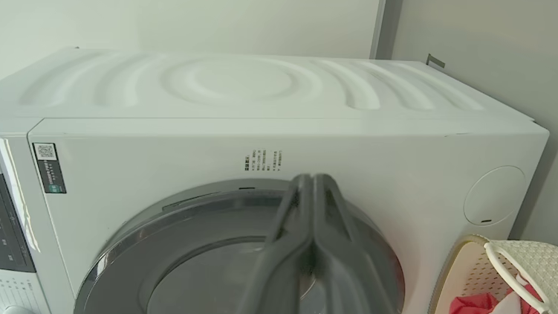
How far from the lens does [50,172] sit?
44.6 cm

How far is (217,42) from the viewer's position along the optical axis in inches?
39.11

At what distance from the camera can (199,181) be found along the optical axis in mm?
475

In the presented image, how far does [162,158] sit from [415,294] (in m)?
0.442

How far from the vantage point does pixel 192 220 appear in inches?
17.50

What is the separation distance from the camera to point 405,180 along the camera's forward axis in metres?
0.486

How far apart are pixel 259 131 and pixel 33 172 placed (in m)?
0.271

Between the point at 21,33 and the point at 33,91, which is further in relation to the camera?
the point at 21,33

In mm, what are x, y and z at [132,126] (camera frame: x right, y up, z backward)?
(-176, 35, -453)

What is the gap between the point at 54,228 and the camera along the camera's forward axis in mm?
477

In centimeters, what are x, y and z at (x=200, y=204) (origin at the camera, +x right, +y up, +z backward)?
(-9.4, -5.8, -43.8)

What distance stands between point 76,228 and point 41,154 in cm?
10.6

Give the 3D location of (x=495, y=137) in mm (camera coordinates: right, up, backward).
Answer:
(289, 26, -471)

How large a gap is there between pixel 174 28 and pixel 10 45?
1.305 ft

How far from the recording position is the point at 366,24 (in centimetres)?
100.2

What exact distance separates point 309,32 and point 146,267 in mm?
757

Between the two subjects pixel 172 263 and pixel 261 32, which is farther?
pixel 261 32

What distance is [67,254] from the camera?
0.492 m

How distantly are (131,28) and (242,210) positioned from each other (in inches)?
28.30

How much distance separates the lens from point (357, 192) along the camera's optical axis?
489 mm

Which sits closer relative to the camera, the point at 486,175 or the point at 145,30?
the point at 486,175
